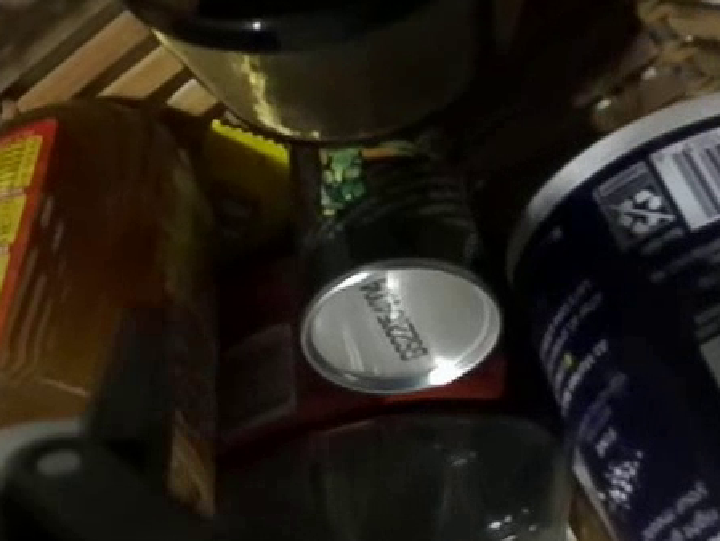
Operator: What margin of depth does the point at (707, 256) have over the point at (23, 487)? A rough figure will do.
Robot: around 13 cm
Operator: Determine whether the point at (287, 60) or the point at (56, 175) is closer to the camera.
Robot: the point at (287, 60)
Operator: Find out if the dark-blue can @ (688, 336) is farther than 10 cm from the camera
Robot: yes
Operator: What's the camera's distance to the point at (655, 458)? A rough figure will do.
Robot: around 24 cm
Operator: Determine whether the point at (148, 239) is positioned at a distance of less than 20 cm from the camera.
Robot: no
